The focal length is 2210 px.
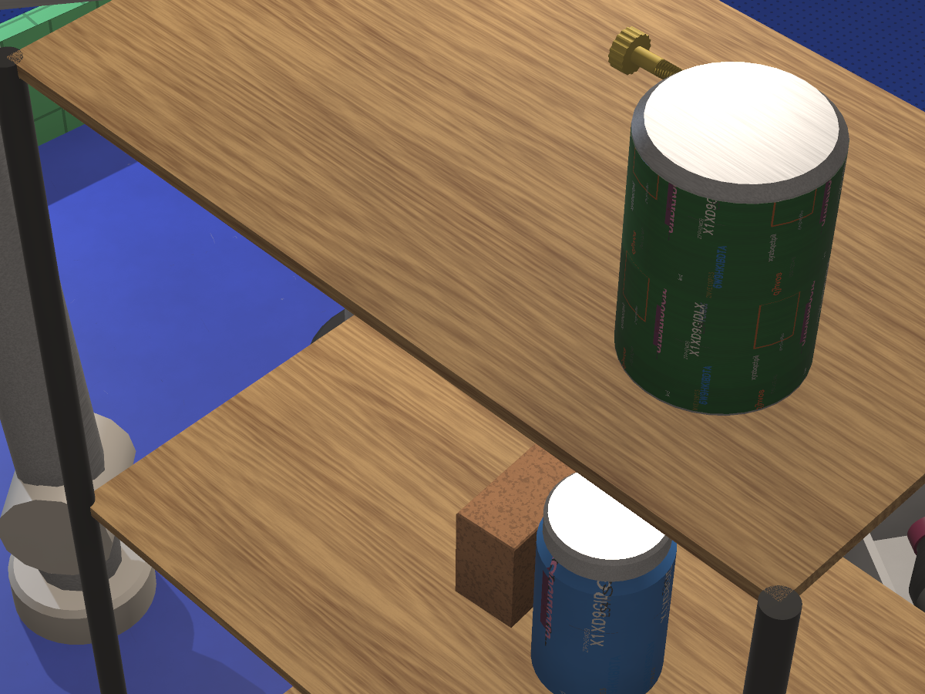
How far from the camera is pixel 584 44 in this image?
37.82 inches

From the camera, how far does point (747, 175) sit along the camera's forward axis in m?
0.728

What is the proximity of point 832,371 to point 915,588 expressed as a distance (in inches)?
26.04

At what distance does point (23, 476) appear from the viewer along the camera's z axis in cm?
137.3

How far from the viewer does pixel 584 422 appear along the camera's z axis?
0.800 meters

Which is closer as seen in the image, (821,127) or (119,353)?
(821,127)

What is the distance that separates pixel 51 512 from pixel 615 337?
642 millimetres

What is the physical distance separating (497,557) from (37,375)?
36.8 cm

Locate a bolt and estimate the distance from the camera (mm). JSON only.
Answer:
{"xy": [637, 55], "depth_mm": 935}

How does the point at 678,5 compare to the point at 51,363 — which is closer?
the point at 678,5

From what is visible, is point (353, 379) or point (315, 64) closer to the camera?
point (315, 64)

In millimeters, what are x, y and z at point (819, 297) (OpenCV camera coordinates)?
(126, -18, 782)

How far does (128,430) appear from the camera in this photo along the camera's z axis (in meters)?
1.590

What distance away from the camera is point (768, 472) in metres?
0.783

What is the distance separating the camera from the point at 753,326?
76.6 centimetres

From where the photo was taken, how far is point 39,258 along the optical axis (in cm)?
102.3

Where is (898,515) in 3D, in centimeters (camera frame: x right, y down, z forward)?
(29.7, 11.5, 150.4)

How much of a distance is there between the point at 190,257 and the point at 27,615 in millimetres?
376
